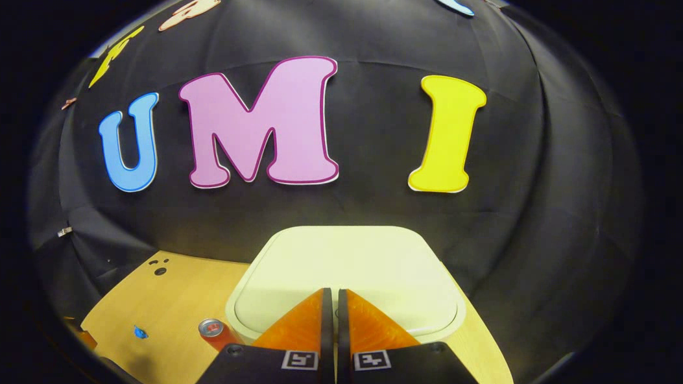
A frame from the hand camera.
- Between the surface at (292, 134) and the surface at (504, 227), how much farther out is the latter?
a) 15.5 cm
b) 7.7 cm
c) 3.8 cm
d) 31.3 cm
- b
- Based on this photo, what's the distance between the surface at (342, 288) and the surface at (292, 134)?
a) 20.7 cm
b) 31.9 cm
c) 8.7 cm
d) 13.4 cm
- b
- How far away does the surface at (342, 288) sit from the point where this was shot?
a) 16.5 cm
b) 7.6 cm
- a
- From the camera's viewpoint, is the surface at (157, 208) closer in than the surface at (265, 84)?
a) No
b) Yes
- a
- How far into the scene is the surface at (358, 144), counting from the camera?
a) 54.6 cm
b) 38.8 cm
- b
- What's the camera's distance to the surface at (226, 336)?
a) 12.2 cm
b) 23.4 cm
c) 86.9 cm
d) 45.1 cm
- b
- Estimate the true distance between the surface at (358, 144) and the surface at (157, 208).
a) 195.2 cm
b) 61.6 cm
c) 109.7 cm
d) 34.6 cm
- b
